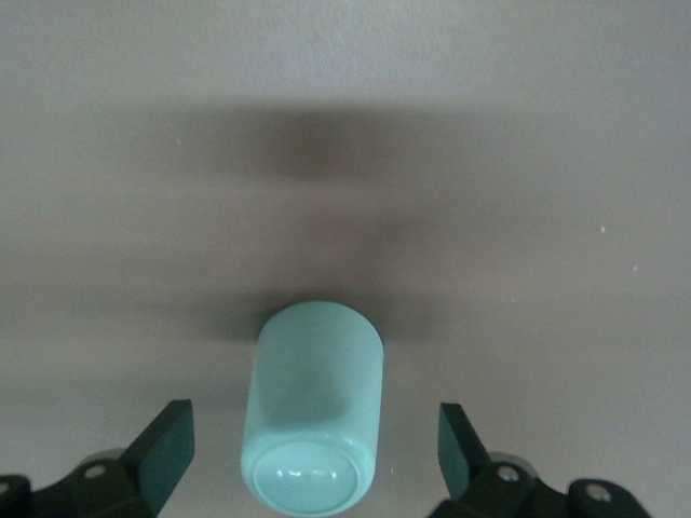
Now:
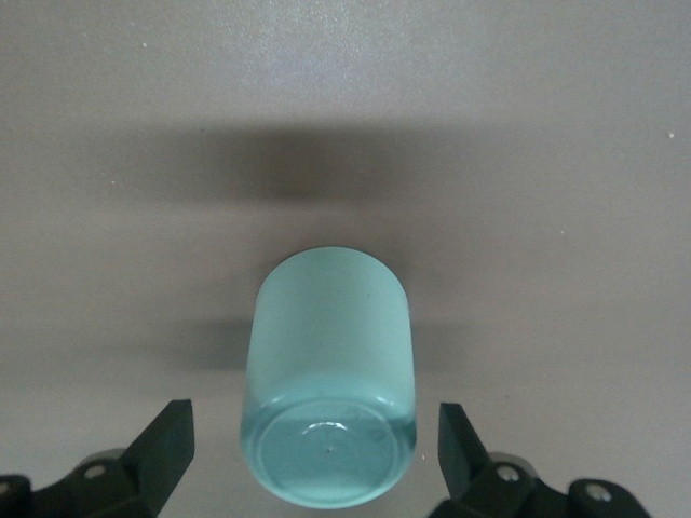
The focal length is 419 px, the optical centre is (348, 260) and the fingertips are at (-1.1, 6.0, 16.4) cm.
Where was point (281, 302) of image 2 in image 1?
[276, 352]
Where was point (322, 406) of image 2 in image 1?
[304, 446]
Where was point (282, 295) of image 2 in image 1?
[277, 345]
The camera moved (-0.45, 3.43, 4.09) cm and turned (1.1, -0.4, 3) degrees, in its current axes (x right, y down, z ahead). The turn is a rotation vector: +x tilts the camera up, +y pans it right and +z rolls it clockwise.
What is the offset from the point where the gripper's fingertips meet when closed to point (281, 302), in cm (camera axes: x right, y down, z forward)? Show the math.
Same point in image 1: (276, 352)
Lens distortion: small
With the camera's turn undone = (276, 352) rotated by (-1.1, 0.4, -3) degrees = (284, 364)
Parallax in y = 364 - 302 = 62 px
Pixels from centre = 364 - 260 = 104 px
Depth = (focal length * move down - pixels from centre * move ahead) / parallax = (419 * 3.43 - 104 * 4.09) / 62 = (1437.17 - 425.36) / 62 = 1011.81 / 62 = 16.3 cm
Right of the camera = (x - centre x) * depth / focal length = (281 - 348) * 16.3 / 419 = -2.6 cm
Down from the camera = (y - centre y) * depth / focal length = (302 - 260) * 16.3 / 419 = 1.6 cm
From the fingertips = (right, down, depth) - fingertips = (-2.6, 1.6, 16.3) - (-1.1, 6.0, 16.4) = (-1.5, -4.4, -0.1) cm
Would closing now pinch that exact spot? no
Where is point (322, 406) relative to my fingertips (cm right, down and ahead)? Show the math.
Same point in image 1: (304, 446)
Lens distortion: small
With the camera's turn undone = (304, 446) rotated by (-1.1, 0.4, -3) degrees = (317, 458)
Parallax in y = 458 - 406 = 52 px
Pixels from centre = 458 - 260 = 198 px
Depth = (focal length * move down - pixels from centre * move ahead) / parallax = (419 * 3.43 - 198 * 4.09) / 52 = (1437.17 - 809.82) / 52 = 627.35 / 52 = 12.1 cm
Right of the camera = (x - centre x) * depth / focal length = (322 - 348) * 12.1 / 419 = -0.8 cm
Down from the camera = (y - centre y) * depth / focal length = (406 - 260) * 12.1 / 419 = 4.2 cm
From the fingertips = (right, down, depth) - fingertips = (-0.8, 4.2, 12.1) - (-1.1, 6.0, 16.4) = (0.3, -1.8, -4.3) cm
Would closing now pinch that exact spot? no
